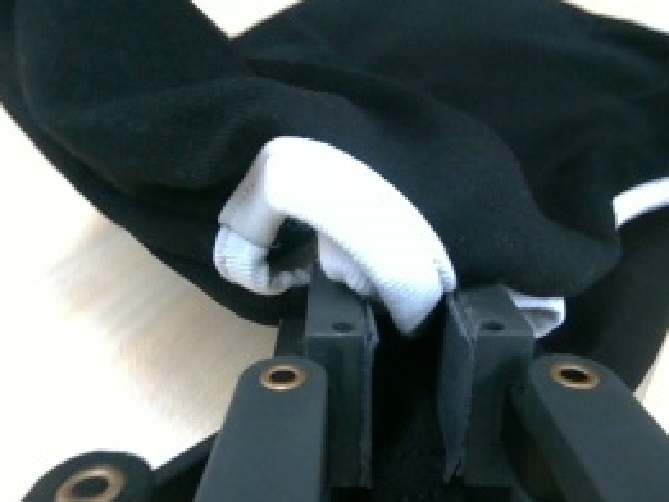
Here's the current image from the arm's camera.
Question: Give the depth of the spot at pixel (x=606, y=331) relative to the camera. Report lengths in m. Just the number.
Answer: 0.203

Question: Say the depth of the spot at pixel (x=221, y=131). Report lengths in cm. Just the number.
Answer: 9.2

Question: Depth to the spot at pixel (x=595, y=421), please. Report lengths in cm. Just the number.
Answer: 6.2

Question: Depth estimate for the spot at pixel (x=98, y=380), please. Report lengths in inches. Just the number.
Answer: 7.1

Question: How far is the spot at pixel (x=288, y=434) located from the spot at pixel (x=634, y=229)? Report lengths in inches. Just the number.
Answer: 8.4

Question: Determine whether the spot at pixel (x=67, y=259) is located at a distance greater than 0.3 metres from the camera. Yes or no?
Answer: No

